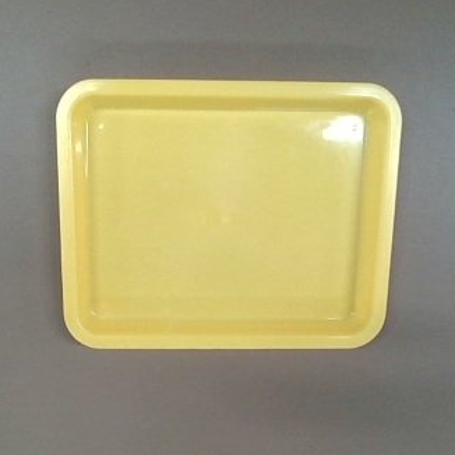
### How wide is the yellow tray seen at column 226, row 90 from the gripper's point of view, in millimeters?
333

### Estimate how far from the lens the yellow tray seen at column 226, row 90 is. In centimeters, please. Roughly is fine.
51

